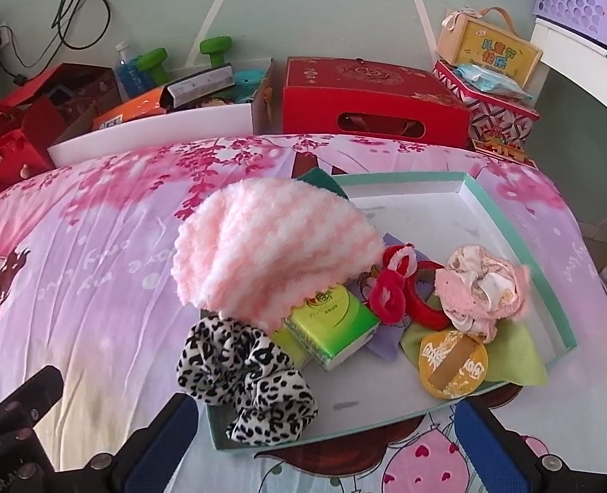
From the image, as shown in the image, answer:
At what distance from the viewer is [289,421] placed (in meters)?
0.152

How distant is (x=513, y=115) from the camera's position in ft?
1.628

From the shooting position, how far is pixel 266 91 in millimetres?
532

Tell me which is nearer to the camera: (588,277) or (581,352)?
(581,352)

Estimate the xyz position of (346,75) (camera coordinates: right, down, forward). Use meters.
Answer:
(0.072, -0.326, 0.512)

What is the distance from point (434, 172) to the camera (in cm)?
32.1

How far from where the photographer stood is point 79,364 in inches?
7.82

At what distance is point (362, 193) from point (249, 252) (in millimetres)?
194

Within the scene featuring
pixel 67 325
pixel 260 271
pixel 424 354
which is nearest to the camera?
pixel 260 271

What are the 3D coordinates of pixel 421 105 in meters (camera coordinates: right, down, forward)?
(0.194, -0.251, 0.466)

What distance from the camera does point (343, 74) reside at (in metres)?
0.517

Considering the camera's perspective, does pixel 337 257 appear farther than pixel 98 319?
No

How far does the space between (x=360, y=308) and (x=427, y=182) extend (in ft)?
0.669

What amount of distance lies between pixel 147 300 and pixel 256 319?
0.132 m

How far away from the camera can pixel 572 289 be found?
247 millimetres

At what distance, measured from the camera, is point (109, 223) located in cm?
31.2

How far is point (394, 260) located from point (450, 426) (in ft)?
0.411

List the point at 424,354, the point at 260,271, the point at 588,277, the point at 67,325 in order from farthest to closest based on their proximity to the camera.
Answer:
the point at 588,277
the point at 67,325
the point at 424,354
the point at 260,271

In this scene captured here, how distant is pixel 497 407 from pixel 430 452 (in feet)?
0.219

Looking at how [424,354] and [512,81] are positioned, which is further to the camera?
[512,81]

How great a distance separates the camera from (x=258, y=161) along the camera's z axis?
374 mm

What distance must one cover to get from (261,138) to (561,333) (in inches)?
16.78

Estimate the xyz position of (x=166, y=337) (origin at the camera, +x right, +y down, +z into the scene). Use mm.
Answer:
(-110, 67, 220)
